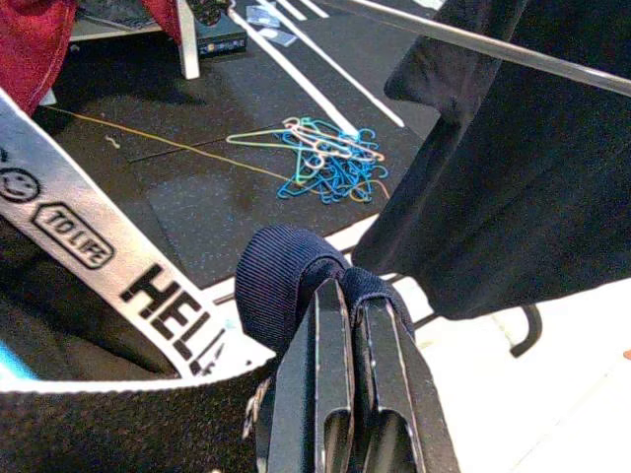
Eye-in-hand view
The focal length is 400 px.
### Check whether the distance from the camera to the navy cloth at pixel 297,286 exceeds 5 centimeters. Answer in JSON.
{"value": true}

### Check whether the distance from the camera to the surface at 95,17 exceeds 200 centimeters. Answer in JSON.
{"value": false}

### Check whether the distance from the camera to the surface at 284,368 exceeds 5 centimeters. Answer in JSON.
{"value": true}

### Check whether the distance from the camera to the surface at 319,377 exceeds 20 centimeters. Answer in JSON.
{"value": false}

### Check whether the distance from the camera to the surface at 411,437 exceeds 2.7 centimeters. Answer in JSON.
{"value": true}

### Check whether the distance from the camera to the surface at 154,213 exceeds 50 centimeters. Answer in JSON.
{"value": true}

